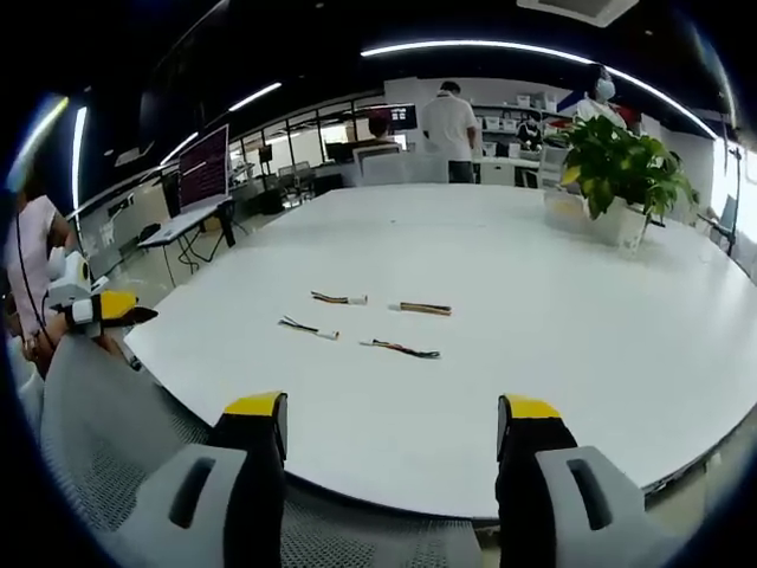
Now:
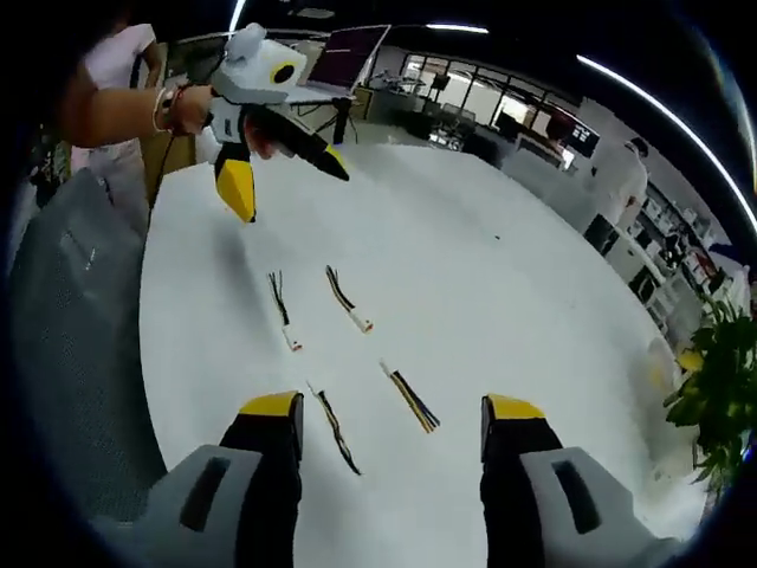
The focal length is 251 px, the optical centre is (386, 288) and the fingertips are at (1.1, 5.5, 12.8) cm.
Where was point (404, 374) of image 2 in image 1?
[408, 301]
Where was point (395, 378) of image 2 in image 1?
[406, 306]
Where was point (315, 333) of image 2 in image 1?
[339, 322]
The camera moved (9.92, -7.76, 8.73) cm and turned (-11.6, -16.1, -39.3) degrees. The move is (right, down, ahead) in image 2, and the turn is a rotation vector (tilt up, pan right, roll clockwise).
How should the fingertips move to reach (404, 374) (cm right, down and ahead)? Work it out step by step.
Same point in image 1: (408, 301)
Lens distortion: small
Corrected for the turn = (408, 301) rotated by (11.6, 16.1, 39.3) degrees = (481, 289)
Shift in y = 289 − 374 = -85 px
Pixels from centre = 289 − 288 = 1 px
Depth = (focal length × move down − pixels from centre × move ahead) ÷ shift = (251 × (-7.76) − 1 × 8.73) ÷ (-85) = (-1947.76 − 8.73) ÷ (-85) = -1956.49 ÷ (-85) = 23.0 cm
Right of the camera ≈ 1.7 cm
Down from the camera ≈ 8.2 cm
From the fingertips = (right, down, depth) − fingertips = (1.7, 8.2, 23.0) − (1.1, 5.5, 12.8) = (0.6, 2.7, 10.2) cm
Between the fingers? no
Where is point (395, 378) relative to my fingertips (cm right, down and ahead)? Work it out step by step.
Same point in image 1: (406, 306)
Lens distortion: small
Corrected for the turn = (406, 306) rotated by (11.6, 16.1, 39.3) degrees = (475, 292)
Shift in y = 292 − 378 = -86 px
Pixels from centre = 292 − 288 = 4 px
Depth = (focal length × move down − pixels from centre × move ahead) ÷ shift = (251 × (-7.76) − 4 × 8.73) ÷ (-86) = (-1947.76 − 34.92) ÷ (-86) = -1982.68 ÷ (-86) = 23.1 cm
Right of the camera ≈ 0.9 cm
Down from the camera ≈ 8.6 cm
From the fingertips = (right, down, depth) − fingertips = (0.9, 8.6, 23.1) − (1.1, 5.5, 12.8) = (-0.2, 3.1, 10.3) cm
Between the fingers? no
